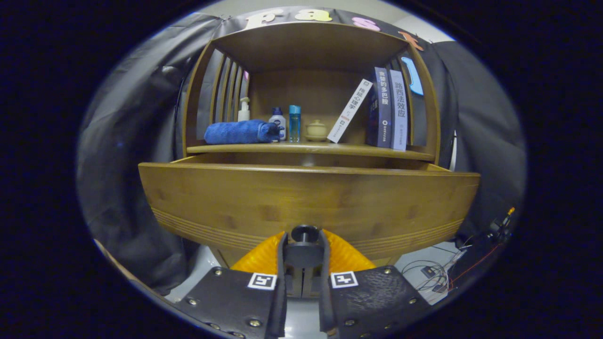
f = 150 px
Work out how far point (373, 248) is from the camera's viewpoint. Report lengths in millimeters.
149 millimeters

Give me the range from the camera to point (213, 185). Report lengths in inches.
5 inches

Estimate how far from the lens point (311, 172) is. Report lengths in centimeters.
13 centimeters

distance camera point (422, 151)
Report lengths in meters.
0.28 meters

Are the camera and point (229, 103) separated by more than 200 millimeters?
yes

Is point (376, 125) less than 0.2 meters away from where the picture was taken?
no

